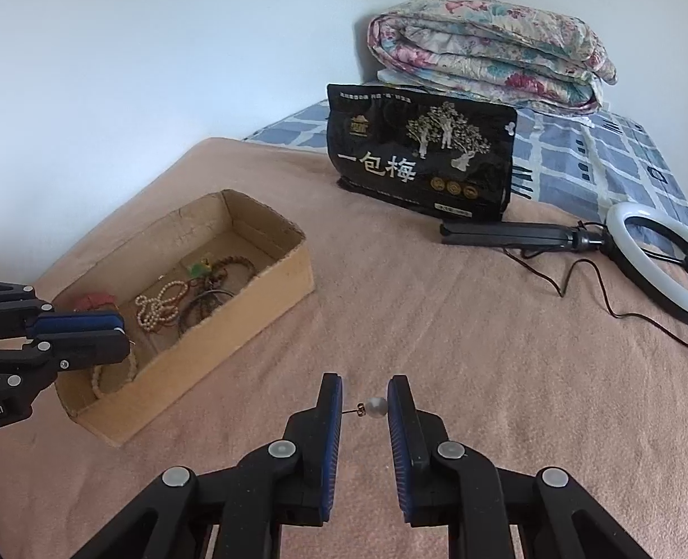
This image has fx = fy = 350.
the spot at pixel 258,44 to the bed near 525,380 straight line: 812mm
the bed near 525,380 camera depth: 248mm
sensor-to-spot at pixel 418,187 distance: 397mm
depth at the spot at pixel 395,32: 844mm
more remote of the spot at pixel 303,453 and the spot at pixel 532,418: the spot at pixel 532,418
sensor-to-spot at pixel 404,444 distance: 82mm
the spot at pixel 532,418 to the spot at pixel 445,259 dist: 190mm
